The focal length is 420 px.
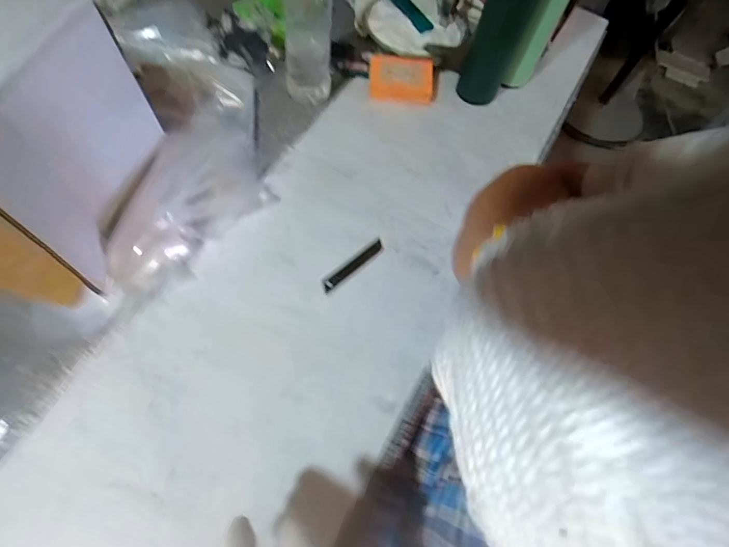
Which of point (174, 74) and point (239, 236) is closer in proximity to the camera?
point (239, 236)

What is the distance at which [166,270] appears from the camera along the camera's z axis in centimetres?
48.0

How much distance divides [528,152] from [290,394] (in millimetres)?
506

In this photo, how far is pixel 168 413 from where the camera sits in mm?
423

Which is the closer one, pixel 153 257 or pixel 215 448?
pixel 215 448

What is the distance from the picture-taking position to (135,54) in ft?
2.07

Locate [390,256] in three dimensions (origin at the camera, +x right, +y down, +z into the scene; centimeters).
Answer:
(3.4, -2.1, 53.3)

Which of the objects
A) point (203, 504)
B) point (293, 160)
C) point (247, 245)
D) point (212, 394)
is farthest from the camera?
point (293, 160)

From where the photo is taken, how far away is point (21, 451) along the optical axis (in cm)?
40.4

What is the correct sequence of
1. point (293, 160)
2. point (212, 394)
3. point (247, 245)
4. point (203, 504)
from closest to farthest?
point (203, 504), point (212, 394), point (247, 245), point (293, 160)

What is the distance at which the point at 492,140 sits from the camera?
64.0 centimetres

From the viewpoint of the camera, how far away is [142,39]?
2.040 feet

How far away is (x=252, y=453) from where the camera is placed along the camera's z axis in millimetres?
420

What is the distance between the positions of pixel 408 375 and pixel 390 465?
0.09 meters

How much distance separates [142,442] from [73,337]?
5.61 inches

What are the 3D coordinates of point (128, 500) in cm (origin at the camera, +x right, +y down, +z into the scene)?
(-21.7, 20.9, 38.7)

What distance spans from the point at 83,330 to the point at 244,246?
0.19 metres

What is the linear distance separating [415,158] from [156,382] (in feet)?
1.43

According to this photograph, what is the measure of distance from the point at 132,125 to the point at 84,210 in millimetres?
126

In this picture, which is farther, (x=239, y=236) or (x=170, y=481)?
(x=239, y=236)

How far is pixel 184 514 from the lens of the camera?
0.39 metres

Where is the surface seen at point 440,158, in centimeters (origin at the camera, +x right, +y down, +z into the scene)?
(11.1, -16.8, 61.1)

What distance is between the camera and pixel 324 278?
0.51 metres
